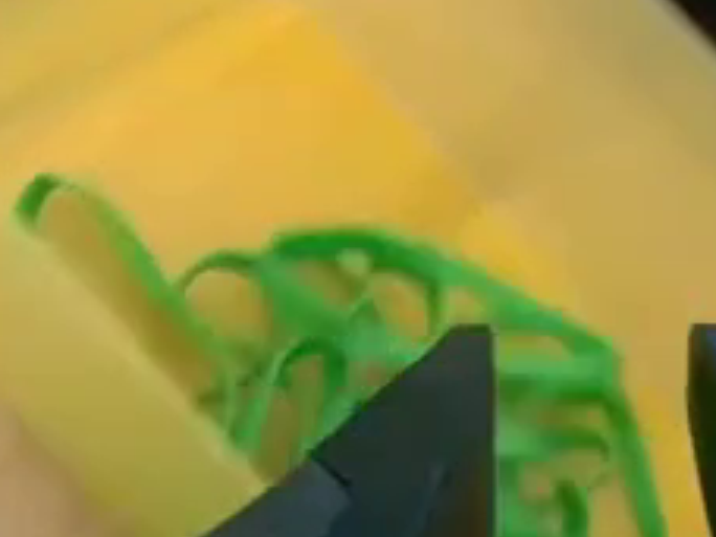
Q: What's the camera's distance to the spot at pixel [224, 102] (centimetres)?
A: 22.2
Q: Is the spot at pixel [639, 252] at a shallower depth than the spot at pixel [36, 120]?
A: No
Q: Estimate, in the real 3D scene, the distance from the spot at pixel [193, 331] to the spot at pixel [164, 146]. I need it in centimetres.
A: 4.2
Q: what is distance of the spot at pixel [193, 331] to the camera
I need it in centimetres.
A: 19.2
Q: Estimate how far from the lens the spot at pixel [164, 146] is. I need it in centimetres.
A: 21.2
